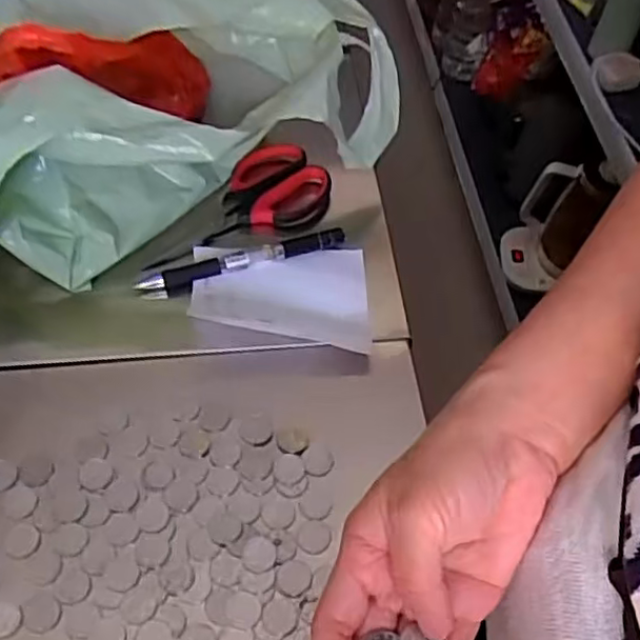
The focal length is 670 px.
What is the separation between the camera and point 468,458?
263 millimetres

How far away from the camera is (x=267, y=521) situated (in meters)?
0.352

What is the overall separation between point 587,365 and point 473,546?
0.089 m

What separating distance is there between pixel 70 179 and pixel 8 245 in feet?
0.187

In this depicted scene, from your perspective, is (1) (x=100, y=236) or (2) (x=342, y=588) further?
(1) (x=100, y=236)

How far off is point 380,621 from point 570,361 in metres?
0.136

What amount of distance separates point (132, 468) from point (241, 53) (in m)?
0.313

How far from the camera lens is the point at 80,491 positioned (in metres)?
0.359

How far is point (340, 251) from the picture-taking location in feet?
1.546

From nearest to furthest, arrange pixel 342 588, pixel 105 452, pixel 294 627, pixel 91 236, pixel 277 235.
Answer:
pixel 342 588 < pixel 294 627 < pixel 105 452 < pixel 91 236 < pixel 277 235

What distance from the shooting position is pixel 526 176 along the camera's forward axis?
60.80 inches

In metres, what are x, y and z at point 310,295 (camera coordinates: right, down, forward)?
(-0.007, -0.014, 0.445)

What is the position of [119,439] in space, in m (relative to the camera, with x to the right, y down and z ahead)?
(-0.116, 0.070, 0.382)

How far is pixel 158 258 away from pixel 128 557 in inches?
8.12

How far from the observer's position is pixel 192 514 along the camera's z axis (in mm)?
354

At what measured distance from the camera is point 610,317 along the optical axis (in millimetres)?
281

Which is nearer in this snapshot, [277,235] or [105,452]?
[105,452]

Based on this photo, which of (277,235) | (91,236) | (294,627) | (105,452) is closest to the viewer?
(294,627)

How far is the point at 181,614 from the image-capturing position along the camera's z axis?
0.321m

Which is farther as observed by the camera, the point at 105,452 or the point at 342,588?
the point at 105,452

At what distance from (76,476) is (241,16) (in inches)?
12.33

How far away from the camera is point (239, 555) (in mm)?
340

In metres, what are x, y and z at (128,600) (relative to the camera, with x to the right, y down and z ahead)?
(-0.097, 0.142, 0.324)
